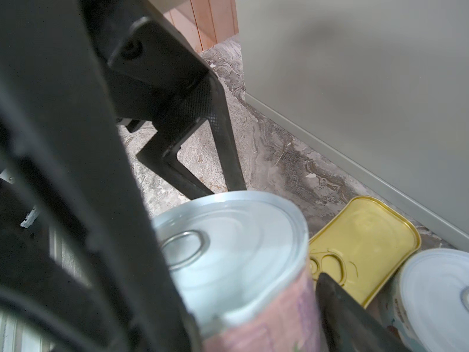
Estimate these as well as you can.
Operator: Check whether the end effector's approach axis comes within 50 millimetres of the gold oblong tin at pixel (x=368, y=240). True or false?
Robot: False
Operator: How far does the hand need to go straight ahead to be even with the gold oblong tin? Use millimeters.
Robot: 59
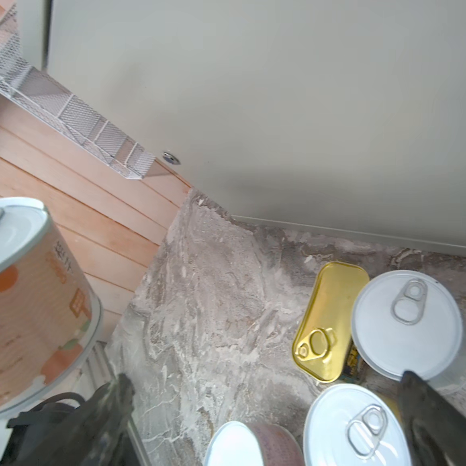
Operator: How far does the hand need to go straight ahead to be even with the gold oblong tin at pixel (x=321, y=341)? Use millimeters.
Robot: 114
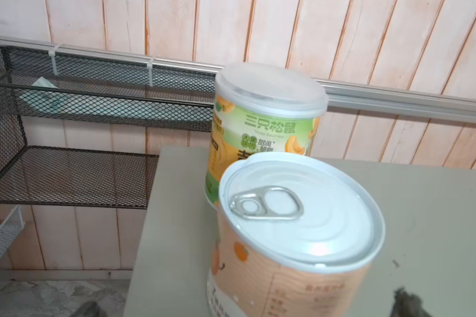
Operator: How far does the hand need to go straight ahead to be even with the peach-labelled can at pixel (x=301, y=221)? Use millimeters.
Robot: 36
